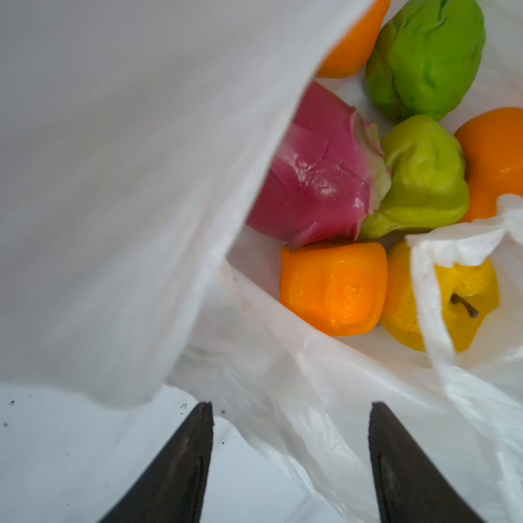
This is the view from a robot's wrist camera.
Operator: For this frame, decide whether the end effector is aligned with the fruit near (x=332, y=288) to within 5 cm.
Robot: yes
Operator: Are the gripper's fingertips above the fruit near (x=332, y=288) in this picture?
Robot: no
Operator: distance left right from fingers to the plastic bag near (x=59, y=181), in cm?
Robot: left: 15.1 cm
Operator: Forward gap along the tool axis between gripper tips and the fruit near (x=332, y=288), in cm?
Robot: 7.5 cm
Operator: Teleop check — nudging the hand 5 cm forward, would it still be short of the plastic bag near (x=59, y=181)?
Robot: yes
